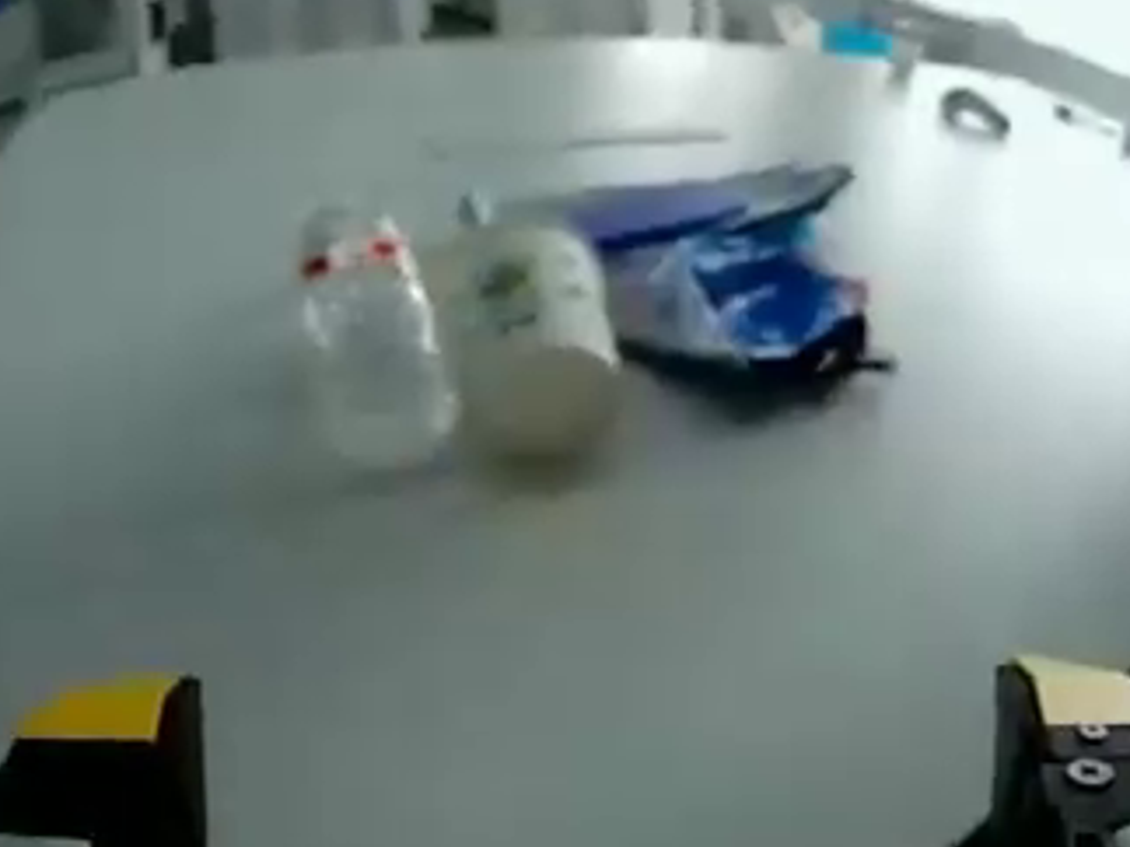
Which way must the plastic bottle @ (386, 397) move to be centred horizontally in the photo, right or left?
Answer: right
The plastic bottle @ (386, 397) needs to end up where the white cup @ (526, 299) is; how far left/right, up/down and forward/back should it go by the camera's axes?
Answer: right by 5 centimeters, up by 4 centimeters, forward by 1 centimeter
Is the white cup over 3 centimeters wide? Reply YES or NO.
Answer: YES
